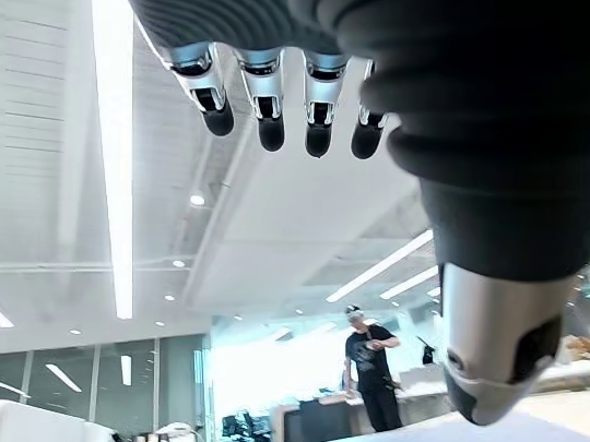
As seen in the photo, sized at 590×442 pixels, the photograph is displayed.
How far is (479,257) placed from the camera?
0.07 metres

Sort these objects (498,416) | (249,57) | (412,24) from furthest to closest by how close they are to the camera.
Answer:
(249,57)
(498,416)
(412,24)

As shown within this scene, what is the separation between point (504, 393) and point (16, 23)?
88.00 inches

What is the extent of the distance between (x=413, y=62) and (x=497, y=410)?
3.14 inches

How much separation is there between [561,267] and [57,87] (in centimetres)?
243.5

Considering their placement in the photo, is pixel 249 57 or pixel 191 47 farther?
pixel 249 57

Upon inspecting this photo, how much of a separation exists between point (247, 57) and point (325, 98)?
2.19 inches

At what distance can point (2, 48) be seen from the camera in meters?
1.68

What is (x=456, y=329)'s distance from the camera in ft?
0.24

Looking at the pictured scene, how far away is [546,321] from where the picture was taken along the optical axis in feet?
0.22

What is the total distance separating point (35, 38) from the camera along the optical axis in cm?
167.7

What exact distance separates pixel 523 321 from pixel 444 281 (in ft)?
0.05

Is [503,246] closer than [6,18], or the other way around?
[503,246]

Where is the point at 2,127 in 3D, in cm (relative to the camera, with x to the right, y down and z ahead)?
(-175.5, -56.3, 206.2)

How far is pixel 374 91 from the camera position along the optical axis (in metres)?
0.07

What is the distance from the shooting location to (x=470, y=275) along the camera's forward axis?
0.222ft

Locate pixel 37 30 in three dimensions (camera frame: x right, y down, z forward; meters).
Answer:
(-1.222, -0.908, 1.644)

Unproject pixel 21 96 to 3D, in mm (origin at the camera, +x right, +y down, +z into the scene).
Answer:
(-1524, -693, 1920)

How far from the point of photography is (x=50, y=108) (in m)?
2.03

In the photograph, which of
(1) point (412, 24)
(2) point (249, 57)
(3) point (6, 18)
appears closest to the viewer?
(1) point (412, 24)

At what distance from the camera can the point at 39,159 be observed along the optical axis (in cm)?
234.1
